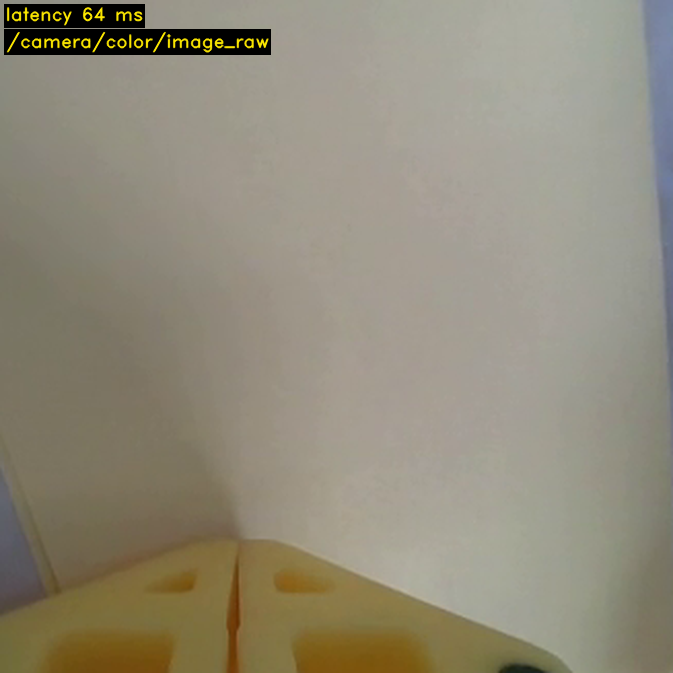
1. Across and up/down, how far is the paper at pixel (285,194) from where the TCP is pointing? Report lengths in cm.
Move 1 centimetre to the right and 4 centimetres up.
